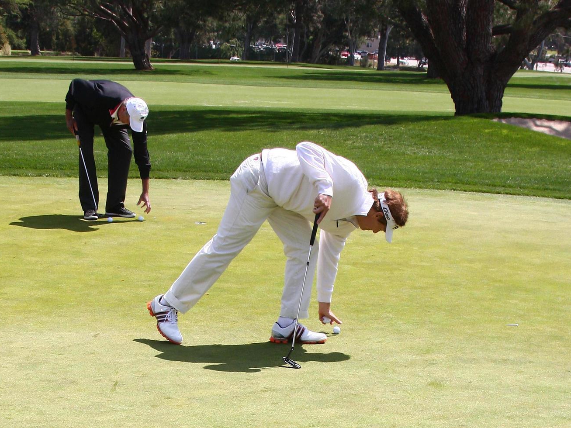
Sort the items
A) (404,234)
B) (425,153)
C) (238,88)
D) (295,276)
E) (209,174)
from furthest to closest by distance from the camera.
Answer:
(238,88)
(425,153)
(209,174)
(404,234)
(295,276)

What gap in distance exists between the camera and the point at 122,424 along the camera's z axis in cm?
351

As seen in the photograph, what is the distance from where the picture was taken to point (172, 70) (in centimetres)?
4974

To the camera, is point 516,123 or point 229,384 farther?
point 516,123

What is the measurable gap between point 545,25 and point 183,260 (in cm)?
1723

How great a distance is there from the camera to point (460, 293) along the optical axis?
6168 mm

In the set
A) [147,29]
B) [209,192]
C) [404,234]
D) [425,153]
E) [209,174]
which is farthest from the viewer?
[147,29]

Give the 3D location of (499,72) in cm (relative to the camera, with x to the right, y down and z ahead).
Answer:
(581, -383, 2188)

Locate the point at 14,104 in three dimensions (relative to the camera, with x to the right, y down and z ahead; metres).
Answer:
(-8.33, -3.38, 24.70)

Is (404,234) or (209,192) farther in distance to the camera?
(209,192)

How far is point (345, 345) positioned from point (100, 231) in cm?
396

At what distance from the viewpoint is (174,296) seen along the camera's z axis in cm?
496

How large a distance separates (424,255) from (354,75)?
4950cm

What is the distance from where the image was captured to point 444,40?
21243mm

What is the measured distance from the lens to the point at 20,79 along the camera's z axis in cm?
3768

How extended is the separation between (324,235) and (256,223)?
1.51 ft

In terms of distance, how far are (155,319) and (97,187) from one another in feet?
13.7

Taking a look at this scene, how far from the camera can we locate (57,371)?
4.20 meters

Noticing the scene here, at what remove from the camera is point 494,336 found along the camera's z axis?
5.16m

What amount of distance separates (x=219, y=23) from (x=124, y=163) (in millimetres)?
56104

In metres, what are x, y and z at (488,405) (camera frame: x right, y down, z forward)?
(0.98, 0.93, 3.91)

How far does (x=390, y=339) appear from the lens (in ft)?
16.6

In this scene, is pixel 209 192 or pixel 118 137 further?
pixel 209 192
